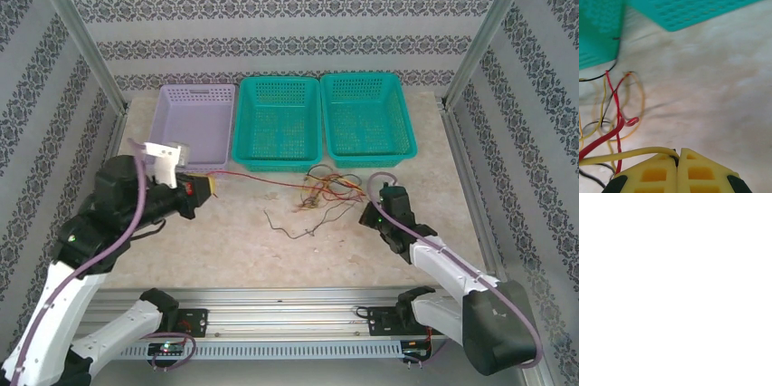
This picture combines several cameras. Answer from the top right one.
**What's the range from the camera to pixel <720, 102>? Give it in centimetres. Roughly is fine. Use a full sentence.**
Along the camera's viewing axis, pixel <720, 102> is 17 cm out.

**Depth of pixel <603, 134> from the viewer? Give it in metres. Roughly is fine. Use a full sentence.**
From the lens, pixel <603, 134> is about 0.22 m away.

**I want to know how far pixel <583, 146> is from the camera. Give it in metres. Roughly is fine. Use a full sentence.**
Pixel <583, 146> appears at a camera distance of 0.23 m.

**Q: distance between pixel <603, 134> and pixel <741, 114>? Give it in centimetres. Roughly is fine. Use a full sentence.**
The 3D distance between pixel <603, 134> and pixel <741, 114> comes to 18 cm.

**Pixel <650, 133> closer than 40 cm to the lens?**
yes

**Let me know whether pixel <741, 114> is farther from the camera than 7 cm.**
yes

